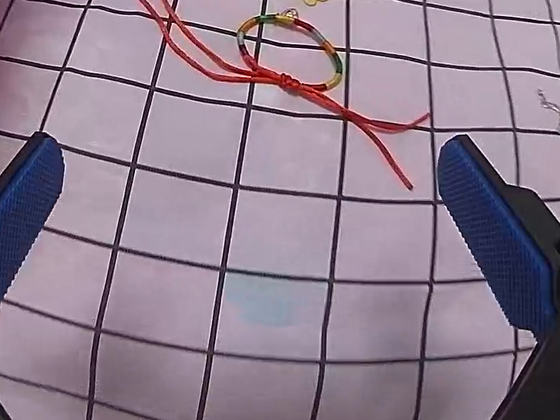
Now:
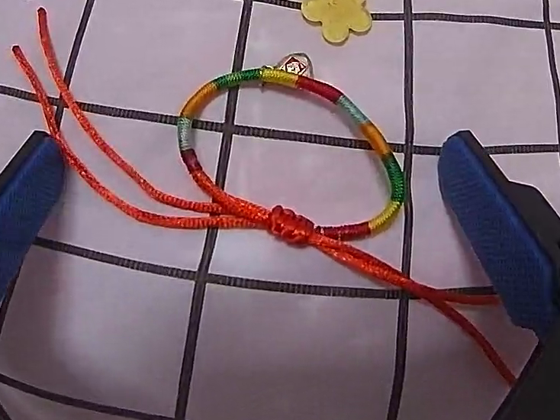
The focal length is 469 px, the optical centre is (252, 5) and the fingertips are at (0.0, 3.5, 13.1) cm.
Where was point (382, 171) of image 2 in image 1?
[332, 60]
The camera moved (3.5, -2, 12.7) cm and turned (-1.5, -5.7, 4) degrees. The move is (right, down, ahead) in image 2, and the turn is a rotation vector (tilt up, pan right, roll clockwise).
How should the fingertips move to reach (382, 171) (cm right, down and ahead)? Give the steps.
Match in image 1: (332, 60)
Lens distortion: large, but it mostly cancels out here
Corrected for the turn = (332, 60) rotated by (1.5, 5.7, -4) degrees = (384, 41)
Parallax in y = 41 - 171 = -130 px
Pixels from centre = 41 - 5 = 36 px
Depth = (focal length × move down - pixels from centre × move ahead) / parallax = (469 × (-2) - 36 × 12.7) / (-130) = (-938 - 457.2) / (-130) = -1395.2 / (-130) = 10.7 cm
Right of the camera ≈ 3.2 cm
Down from the camera ≈ 4.1 cm
Offset = (right, down, depth) - fingertips = (3.2, 4.1, 10.7) - (0.0, 3.5, 13.1) = (3.2, 0.6, -2.4) cm
Between the fingers? maybe
